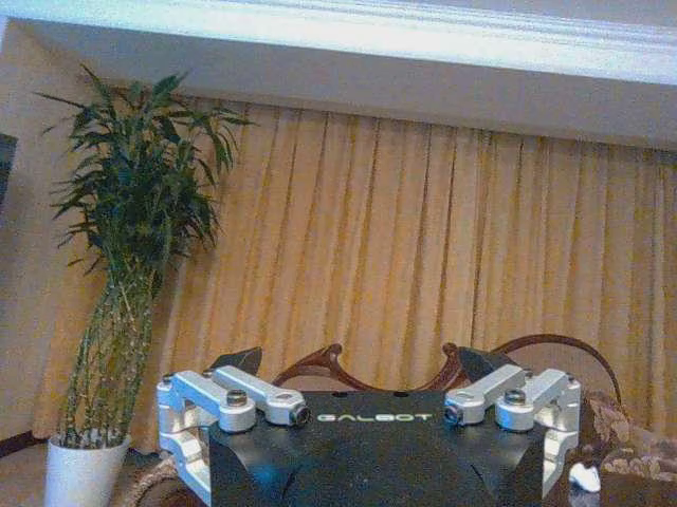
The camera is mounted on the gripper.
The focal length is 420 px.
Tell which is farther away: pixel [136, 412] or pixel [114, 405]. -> pixel [136, 412]
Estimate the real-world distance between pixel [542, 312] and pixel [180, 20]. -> 2.57 metres
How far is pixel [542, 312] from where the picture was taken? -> 2.56 metres
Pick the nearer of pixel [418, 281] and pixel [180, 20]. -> pixel [180, 20]
